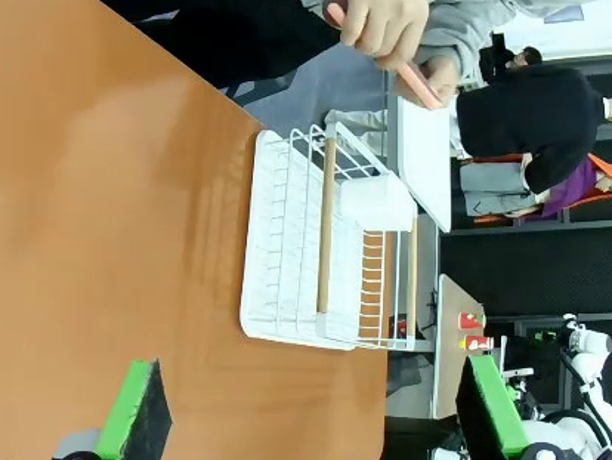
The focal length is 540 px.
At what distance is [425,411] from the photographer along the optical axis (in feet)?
8.831

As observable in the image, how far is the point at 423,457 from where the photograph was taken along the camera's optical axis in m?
2.022

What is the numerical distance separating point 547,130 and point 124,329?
7.539 feet

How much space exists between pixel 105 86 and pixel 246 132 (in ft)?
0.919

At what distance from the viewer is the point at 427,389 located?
106.99 inches

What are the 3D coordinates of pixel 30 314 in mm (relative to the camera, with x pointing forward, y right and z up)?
(438, -249, -77)

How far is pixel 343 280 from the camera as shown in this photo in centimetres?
104.5

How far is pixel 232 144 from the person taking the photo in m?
0.750

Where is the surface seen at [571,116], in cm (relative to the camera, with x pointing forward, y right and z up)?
(225.0, 123.5, 52.7)

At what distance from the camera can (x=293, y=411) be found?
849 mm

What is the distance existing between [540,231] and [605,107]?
9.120 ft

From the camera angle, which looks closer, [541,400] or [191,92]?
[191,92]

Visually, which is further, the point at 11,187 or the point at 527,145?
the point at 527,145

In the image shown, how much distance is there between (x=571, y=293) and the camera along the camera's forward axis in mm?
4588

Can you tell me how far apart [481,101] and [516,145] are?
293mm

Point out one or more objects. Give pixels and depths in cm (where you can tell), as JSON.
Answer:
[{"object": "reddish-brown table", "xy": [58, 185], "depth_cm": 47.5}, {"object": "white wire rack", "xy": [323, 246]}]

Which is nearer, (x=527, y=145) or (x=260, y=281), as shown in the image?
(x=260, y=281)

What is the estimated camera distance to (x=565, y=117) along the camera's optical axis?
226.9cm
